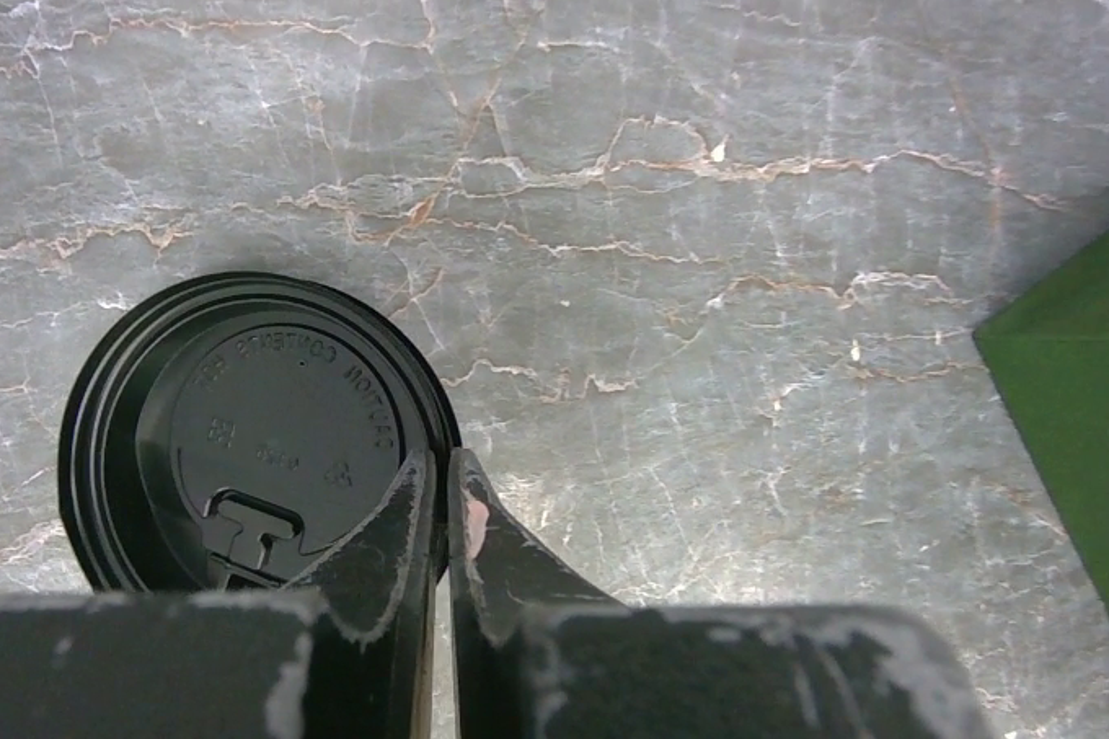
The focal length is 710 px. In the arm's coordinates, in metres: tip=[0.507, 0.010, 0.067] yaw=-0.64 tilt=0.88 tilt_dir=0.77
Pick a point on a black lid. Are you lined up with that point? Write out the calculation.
Black lid: at (255, 405)
Spot straight below the gripper: (409, 441)
Gap right in the picture ≈ -0.041 m
Gap up in the picture ≈ 0.012 m
Picture right, in the arm's axes = (cos(yaw), sin(yaw)) = (cos(-0.64), sin(-0.64)) = (0.802, -0.597)
Picture up, in the arm's axes = (-sin(yaw), cos(yaw)) = (0.597, 0.802)
Move = gap right · picture right + gap up · picture up = -0.041 · (0.802, -0.597) + 0.012 · (0.597, 0.802) = (-0.026, 0.034) m
Target = tip + move = (0.507, 0.010) + (-0.026, 0.034) = (0.481, 0.044) m
Distance to move = √((-0.026)² + 0.034²) = 0.043 m
Lined up (within 0.02 m)? 0.043 ≥ 0.02, so no
